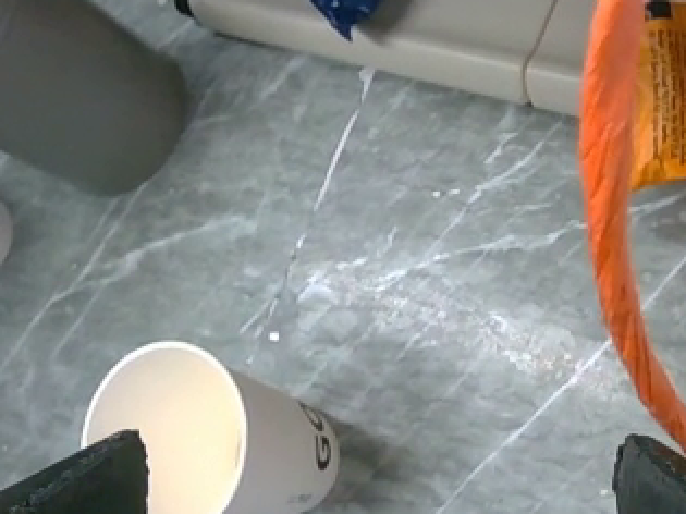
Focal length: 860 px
**How far is pixel <565, 447> from where the picture was taken?**
~39.7 cm.

**Tell me how far into the scene pixel <523, 408> sits, measured from the camera.**
~41.1 cm.

**Please tell me the depth of pixel <425, 390> as seen from the camera.**
~43.8 cm.

